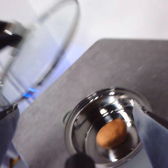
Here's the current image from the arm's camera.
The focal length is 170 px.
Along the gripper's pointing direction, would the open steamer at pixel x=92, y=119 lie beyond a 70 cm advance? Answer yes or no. No
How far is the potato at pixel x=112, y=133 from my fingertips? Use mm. 348 mm
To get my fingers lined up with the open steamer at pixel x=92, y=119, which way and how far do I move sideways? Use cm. 5.1 cm to the right
